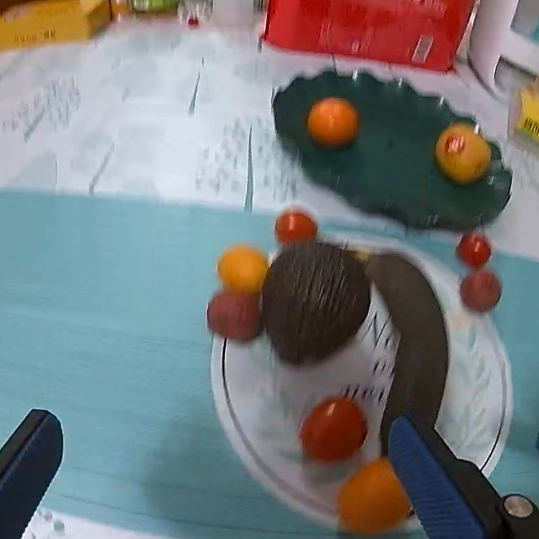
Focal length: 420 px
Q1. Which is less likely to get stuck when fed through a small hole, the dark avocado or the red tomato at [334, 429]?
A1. The red tomato

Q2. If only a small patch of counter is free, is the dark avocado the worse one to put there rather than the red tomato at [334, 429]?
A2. Yes

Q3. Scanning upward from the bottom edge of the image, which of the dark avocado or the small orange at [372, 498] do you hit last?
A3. The dark avocado

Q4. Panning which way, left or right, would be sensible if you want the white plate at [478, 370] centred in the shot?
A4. Right

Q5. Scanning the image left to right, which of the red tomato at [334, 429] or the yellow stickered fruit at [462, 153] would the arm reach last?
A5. The yellow stickered fruit

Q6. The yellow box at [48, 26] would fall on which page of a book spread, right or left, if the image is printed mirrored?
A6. Right

